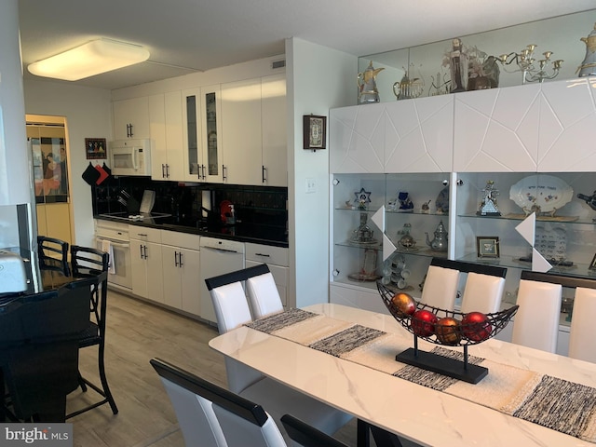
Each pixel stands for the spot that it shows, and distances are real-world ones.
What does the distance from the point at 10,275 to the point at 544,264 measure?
121 inches

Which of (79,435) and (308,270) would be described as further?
(308,270)

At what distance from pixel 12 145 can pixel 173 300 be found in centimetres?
263

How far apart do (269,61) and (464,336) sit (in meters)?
3.01

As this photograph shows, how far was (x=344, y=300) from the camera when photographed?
12.5ft

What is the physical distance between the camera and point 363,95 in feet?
12.1

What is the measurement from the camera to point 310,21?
2.99 meters

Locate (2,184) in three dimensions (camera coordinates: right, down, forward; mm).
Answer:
(-1500, -196, 2297)

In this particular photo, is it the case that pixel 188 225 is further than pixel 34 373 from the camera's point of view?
Yes

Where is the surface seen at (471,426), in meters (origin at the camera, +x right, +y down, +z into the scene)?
(0.51, 0.59, 1.32)

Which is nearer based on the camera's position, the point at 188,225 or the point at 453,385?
the point at 453,385

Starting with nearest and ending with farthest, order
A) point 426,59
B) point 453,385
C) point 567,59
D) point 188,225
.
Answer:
point 453,385 < point 567,59 < point 426,59 < point 188,225

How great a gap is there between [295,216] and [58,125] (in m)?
3.81

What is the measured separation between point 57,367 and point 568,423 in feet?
7.50

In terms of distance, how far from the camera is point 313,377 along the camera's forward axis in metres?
1.64

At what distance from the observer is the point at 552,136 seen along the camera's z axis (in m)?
2.74

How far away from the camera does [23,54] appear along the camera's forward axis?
3.86 meters

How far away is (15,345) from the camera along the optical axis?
214 centimetres

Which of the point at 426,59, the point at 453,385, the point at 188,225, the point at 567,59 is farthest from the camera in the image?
the point at 188,225

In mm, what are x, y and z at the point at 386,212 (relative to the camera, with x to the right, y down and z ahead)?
(726, -87, 3695)

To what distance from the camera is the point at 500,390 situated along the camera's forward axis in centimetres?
152

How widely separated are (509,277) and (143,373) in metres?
2.75

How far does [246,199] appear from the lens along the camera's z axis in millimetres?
4750
